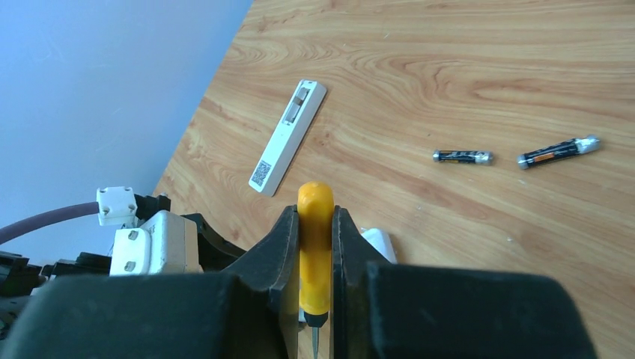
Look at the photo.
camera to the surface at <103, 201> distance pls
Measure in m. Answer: 0.183 m.
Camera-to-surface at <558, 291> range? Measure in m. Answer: Somewhere near 0.033 m.
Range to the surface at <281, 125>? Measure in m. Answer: The depth is 0.399 m.
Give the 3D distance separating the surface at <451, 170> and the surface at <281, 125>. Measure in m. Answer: Just about 0.217 m.
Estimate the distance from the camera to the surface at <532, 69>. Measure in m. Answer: Maybe 0.236 m.
